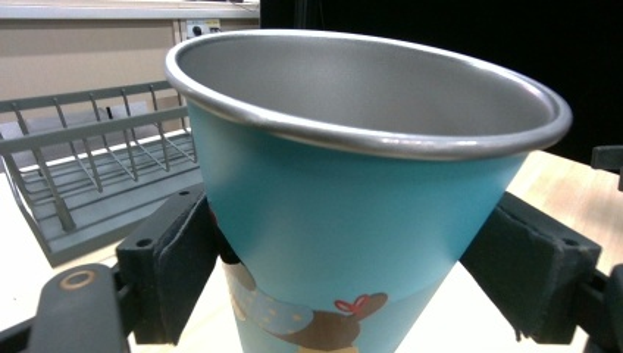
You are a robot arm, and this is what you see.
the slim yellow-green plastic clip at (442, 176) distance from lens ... no slim yellow-green plastic clip in this image
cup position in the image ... (368, 199)
